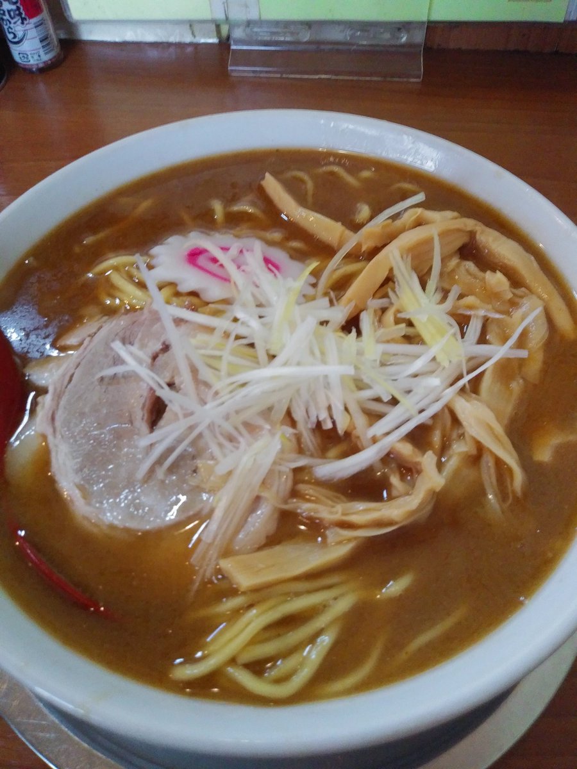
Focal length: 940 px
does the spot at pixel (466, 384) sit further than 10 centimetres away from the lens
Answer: Yep
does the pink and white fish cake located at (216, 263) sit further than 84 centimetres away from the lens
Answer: Nope
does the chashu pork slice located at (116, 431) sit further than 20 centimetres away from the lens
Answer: Yep
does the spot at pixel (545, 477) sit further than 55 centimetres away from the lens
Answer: Nope
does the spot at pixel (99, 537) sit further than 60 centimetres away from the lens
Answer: Nope
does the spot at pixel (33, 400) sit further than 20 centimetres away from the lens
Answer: Yep
